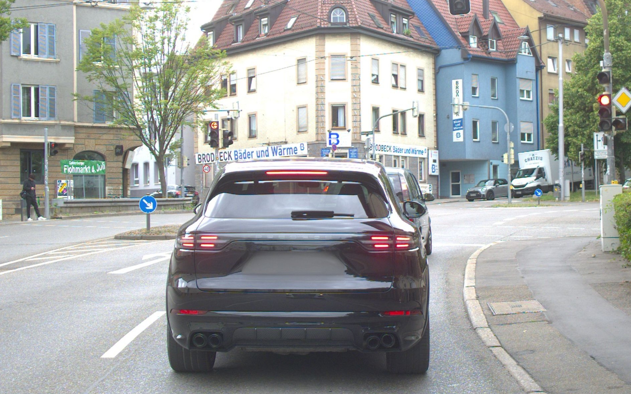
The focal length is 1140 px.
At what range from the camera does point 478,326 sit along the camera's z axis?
11554mm

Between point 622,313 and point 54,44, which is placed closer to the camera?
point 622,313

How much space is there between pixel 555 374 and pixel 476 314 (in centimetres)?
355

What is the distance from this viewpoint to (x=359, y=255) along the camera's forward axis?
800 centimetres

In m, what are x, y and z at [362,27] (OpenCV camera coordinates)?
(3.02, -10.93, 73.73)

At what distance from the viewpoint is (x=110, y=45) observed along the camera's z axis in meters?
57.5

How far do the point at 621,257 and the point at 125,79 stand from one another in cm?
4352

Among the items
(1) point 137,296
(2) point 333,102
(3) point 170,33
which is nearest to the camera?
(1) point 137,296

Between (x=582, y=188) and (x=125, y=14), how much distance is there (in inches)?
1210

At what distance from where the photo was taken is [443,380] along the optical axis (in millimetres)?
8582

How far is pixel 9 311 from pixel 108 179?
40.4 metres

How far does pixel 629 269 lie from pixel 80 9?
49.2m

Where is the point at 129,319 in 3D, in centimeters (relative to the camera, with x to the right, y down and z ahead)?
(-194, 127, 1187)

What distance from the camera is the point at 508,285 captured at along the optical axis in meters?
14.1

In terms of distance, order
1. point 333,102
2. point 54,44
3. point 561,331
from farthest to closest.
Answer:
point 333,102
point 54,44
point 561,331

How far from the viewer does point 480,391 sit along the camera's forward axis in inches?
323

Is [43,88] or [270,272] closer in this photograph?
[270,272]

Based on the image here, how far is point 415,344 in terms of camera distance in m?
7.86

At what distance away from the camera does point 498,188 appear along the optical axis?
247 feet

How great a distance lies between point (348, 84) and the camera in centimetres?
7400

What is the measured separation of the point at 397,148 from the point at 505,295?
64.1 meters

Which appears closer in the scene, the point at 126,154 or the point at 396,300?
the point at 396,300

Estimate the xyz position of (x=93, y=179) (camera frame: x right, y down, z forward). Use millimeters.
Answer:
(-9996, -786, 51316)
